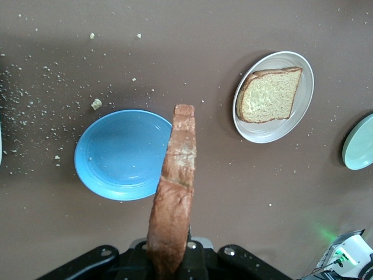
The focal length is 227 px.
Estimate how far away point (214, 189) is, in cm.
56.8
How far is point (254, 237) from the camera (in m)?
0.74
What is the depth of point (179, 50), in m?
0.38
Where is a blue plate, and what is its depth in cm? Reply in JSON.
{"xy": [111, 155], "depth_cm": 42.5}
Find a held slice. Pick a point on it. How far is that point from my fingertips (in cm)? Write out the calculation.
Where the fingertips would meet: pixel (174, 227), depth ~ 16.4 cm
Held slice: pixel (173, 192), depth ~ 9.5 cm
Forward = object depth - fingertip depth = 9.5 - 16.4 = -6.9 cm
Right of the fingertips ~ 0.4 cm
Down from the fingertips ~ -4.1 cm
Straight-line distance = sqrt(forward**2 + right**2 + down**2) = sqrt((-6.9)**2 + 0.4**2 + (-4.1)**2) = 8.0 cm
